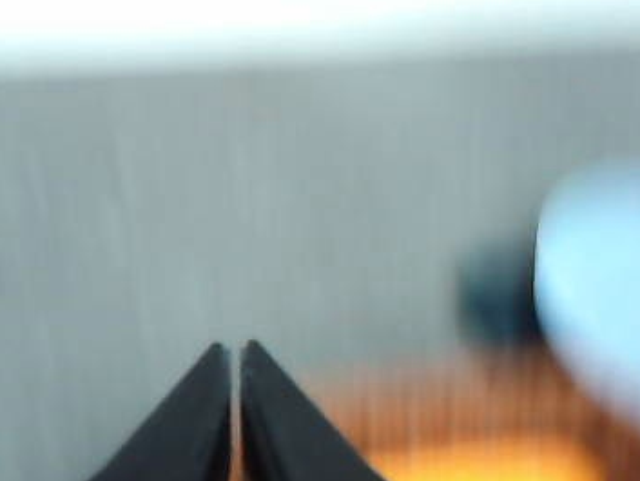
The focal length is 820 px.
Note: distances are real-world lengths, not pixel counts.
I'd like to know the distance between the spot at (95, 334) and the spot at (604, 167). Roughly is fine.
Approx. 416 mm
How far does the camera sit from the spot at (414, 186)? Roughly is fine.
Approx. 611 mm
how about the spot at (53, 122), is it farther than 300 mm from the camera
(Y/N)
Y
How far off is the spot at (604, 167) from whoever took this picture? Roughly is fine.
Approx. 662 mm
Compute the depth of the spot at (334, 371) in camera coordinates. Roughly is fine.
Approx. 464 mm
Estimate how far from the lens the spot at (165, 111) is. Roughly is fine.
Approx. 653 mm
